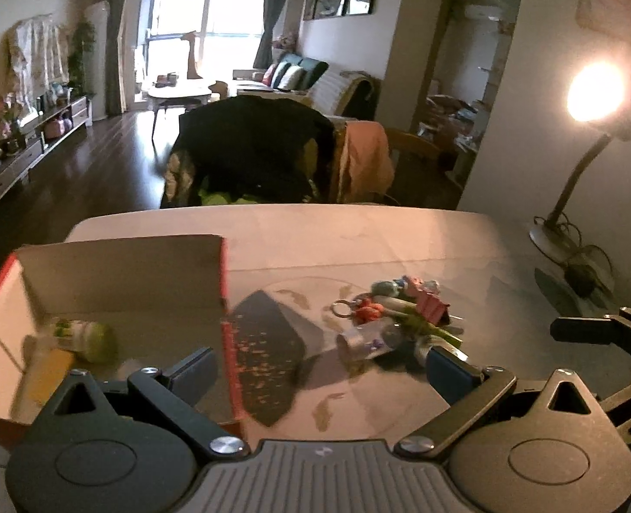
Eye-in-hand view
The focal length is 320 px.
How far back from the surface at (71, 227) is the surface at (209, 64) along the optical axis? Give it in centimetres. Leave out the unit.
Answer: 225
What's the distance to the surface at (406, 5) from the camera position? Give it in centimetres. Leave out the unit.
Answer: 156
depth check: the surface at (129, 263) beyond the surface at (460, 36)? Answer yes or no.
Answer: no
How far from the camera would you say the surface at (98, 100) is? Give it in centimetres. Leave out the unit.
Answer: 336
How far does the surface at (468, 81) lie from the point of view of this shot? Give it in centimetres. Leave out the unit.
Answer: 364
